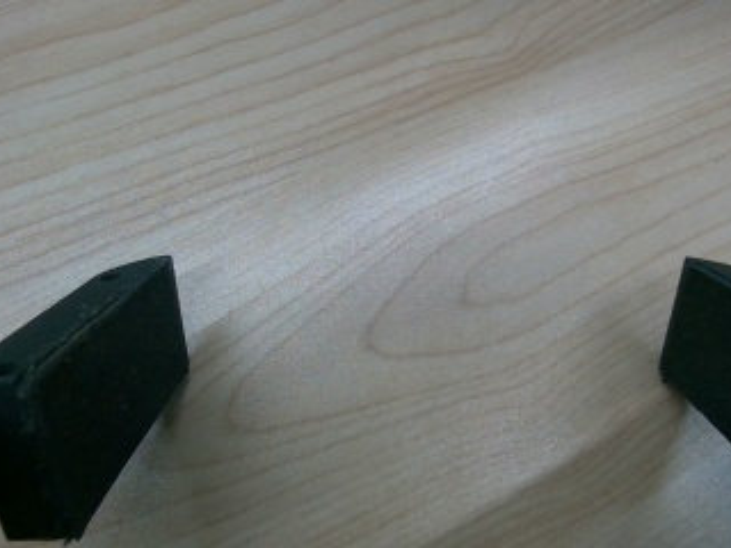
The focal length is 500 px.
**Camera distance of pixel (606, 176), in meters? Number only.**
0.112

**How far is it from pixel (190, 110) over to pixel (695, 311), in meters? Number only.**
0.115

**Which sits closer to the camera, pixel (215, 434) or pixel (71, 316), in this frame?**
pixel (71, 316)

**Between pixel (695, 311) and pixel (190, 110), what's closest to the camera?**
pixel (695, 311)

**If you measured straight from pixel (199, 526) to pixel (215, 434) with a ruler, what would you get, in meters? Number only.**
0.015

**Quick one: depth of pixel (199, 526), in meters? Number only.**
0.085

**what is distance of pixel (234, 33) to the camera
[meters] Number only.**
0.133

